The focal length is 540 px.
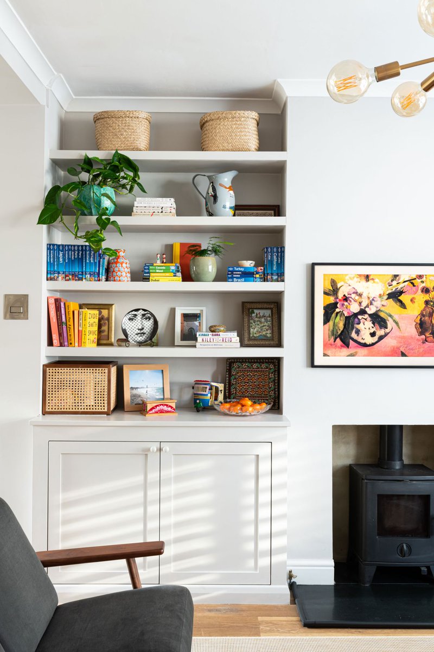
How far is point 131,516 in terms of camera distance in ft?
8.99

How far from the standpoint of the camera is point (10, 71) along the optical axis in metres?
2.43

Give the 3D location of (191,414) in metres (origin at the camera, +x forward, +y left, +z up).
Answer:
(2.94, 0.14, -0.48)

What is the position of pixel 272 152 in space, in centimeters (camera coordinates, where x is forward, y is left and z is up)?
(290, -30, 93)

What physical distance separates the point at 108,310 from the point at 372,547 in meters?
1.95

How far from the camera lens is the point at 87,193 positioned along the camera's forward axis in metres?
2.78

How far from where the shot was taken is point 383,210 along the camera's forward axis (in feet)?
9.72

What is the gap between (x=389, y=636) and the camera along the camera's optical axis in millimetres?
2445

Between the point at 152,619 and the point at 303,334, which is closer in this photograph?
the point at 152,619

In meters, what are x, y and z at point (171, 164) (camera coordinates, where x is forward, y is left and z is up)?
(3.01, 0.26, 0.90)

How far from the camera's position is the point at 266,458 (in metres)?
2.75

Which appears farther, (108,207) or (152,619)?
(108,207)

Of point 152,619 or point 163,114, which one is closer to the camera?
point 152,619

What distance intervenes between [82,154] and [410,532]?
2713 millimetres

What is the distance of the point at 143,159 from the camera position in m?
2.90

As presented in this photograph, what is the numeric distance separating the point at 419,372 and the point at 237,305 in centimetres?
109

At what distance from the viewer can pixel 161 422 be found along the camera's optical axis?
2727mm

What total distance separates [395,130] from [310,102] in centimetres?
50

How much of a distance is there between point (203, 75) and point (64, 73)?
0.72 meters

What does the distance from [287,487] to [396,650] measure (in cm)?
90

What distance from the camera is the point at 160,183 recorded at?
3.20 m

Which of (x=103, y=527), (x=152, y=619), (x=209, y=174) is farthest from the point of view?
(x=209, y=174)

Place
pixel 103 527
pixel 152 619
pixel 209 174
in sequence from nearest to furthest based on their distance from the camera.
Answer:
pixel 152 619, pixel 103 527, pixel 209 174
